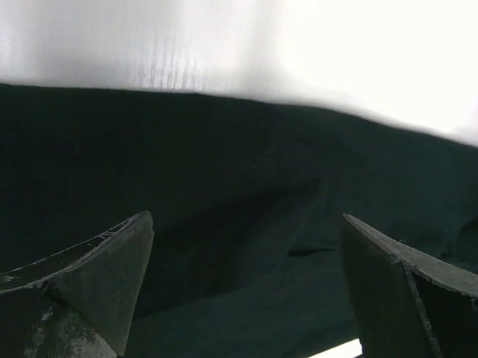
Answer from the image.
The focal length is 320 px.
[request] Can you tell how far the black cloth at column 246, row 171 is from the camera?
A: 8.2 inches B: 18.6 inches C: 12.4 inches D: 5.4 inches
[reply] A
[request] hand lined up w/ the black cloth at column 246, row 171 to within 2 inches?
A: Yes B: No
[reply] A
